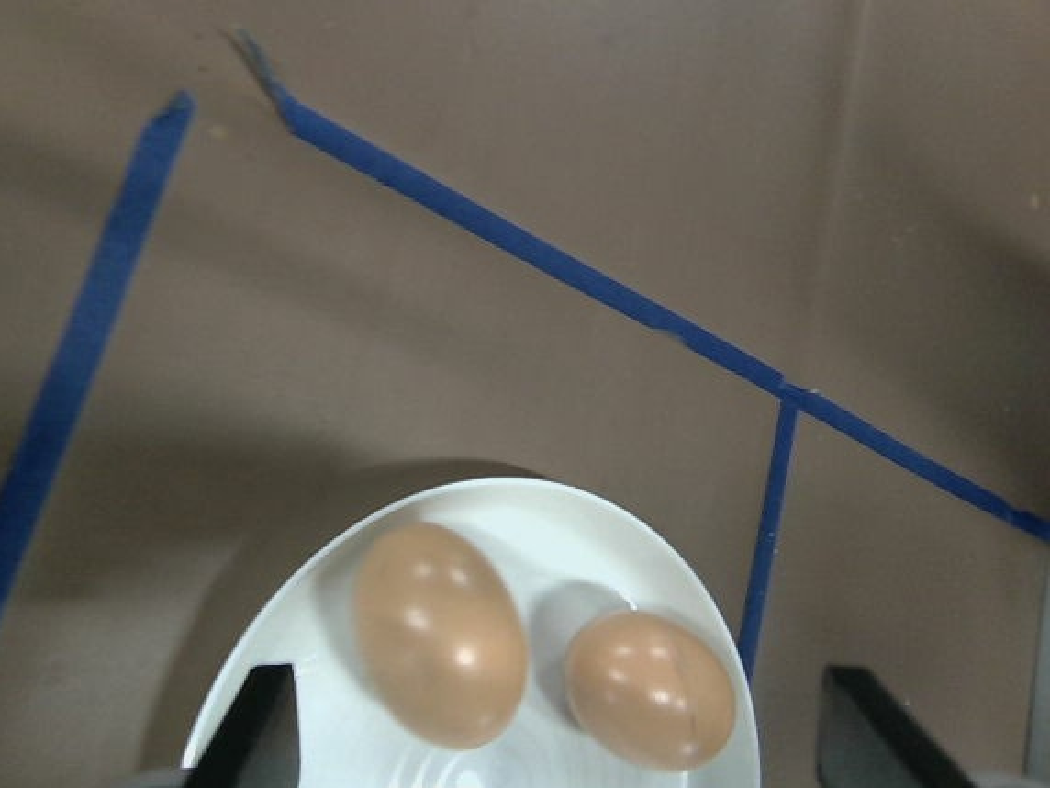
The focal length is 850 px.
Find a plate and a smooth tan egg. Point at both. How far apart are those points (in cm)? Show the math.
Plate: pixel (575, 559), depth: about 26.8 cm
Smooth tan egg: pixel (652, 695), depth: about 24.6 cm
Difference across the image: about 4.1 cm
Depth difference = 26.8 - 24.6 = 2.2 cm
Distance = sqrt(difference across the image^2 + depth difference^2) = sqrt(4.1^2 + 2.2^2) = 4.7 cm
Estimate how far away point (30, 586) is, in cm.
20.0
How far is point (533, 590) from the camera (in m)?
0.261
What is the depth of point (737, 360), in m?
0.317
